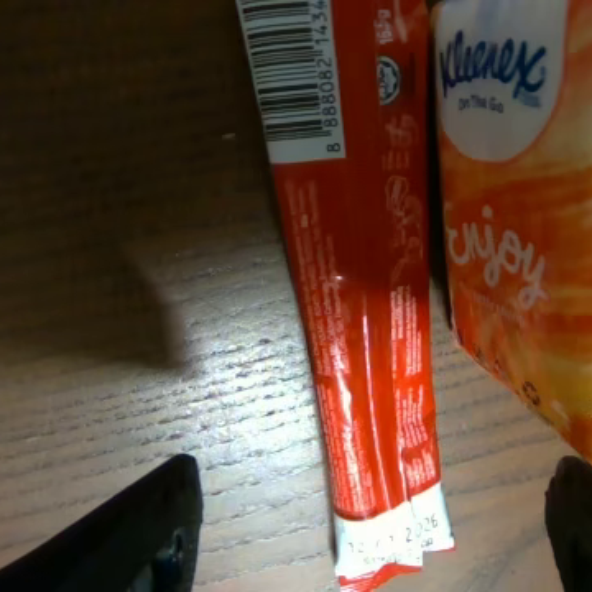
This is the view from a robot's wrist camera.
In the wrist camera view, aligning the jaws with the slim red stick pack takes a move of 0.2 in left and 2.7 in up.
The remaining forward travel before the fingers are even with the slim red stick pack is 1.0 in.
